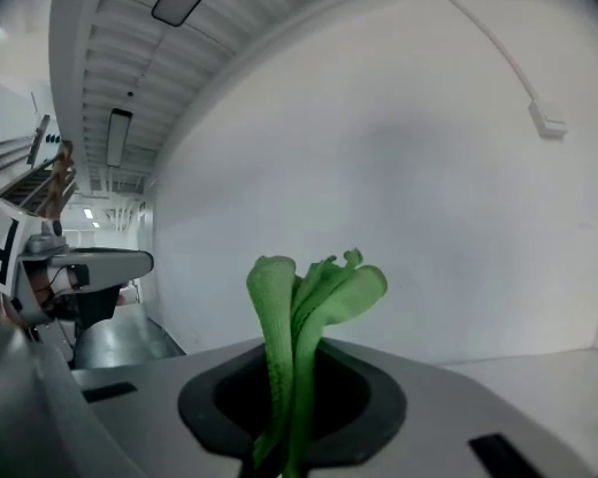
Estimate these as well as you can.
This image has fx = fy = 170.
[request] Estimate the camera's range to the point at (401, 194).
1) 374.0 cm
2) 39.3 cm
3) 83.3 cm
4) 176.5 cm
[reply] 2
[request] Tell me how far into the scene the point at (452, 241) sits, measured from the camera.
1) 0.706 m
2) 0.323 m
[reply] 2
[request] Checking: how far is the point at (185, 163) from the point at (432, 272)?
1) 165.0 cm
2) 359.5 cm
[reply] 1
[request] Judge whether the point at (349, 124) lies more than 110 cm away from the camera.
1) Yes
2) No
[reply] 2
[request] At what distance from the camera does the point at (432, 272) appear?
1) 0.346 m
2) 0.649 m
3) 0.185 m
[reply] 1
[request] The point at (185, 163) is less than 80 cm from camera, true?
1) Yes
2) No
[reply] 2
